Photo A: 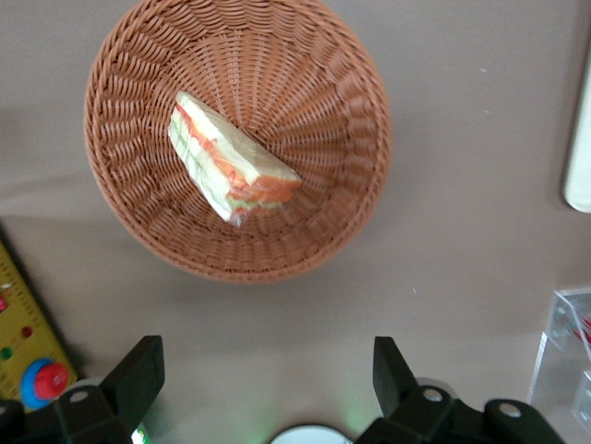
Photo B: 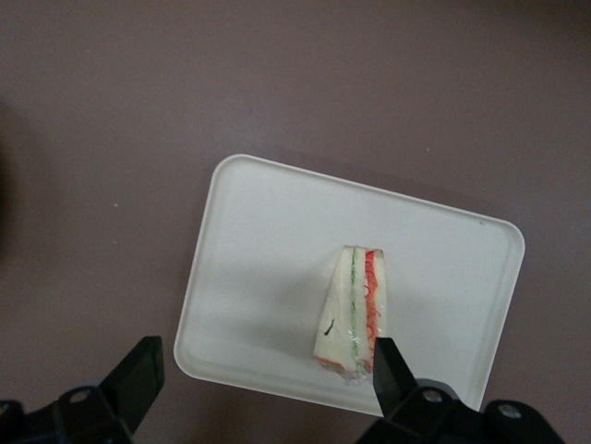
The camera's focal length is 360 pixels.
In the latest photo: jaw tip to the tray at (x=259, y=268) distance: 26 centimeters
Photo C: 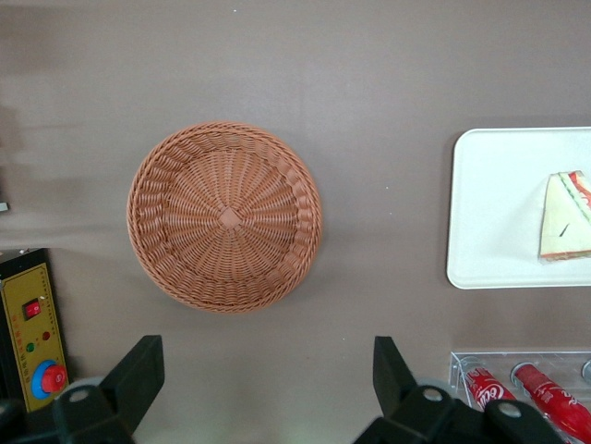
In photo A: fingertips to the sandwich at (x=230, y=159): left by 4 centimeters, then up by 8 centimeters, then forward by 15 centimeters
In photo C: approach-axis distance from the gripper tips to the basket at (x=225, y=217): 42 centimeters
